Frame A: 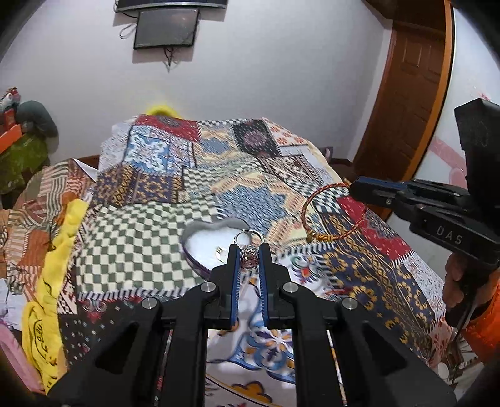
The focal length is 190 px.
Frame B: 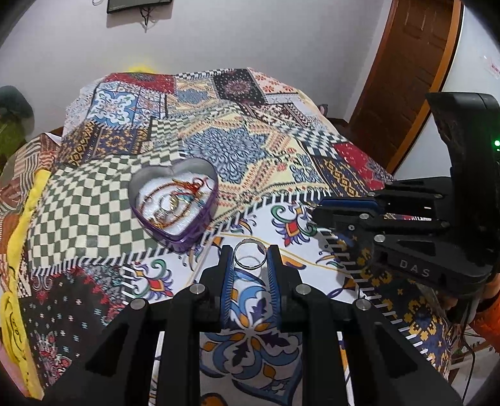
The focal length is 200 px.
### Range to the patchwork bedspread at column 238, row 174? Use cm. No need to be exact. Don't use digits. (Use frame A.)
Forty-four centimetres

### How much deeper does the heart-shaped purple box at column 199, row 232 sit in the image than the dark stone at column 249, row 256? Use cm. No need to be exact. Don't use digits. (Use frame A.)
Sixteen centimetres

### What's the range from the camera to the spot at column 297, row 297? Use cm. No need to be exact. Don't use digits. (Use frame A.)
Seven centimetres

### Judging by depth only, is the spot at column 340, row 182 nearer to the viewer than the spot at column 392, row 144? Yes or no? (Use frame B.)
Yes

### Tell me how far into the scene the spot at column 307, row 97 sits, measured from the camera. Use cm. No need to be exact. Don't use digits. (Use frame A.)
One hundred forty-seven centimetres

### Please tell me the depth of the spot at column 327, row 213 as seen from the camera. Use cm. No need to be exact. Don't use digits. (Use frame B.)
Fifteen centimetres

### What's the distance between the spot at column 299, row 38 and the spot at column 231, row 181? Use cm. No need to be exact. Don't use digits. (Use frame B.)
One hundred fifty-eight centimetres

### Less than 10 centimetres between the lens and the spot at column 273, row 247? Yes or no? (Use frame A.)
No

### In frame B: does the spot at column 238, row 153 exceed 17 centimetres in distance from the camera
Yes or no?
Yes

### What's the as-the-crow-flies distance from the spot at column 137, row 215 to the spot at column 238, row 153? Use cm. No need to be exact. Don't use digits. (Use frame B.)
Sixteen centimetres

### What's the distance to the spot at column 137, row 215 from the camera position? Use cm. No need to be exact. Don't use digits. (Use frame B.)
Seventeen centimetres

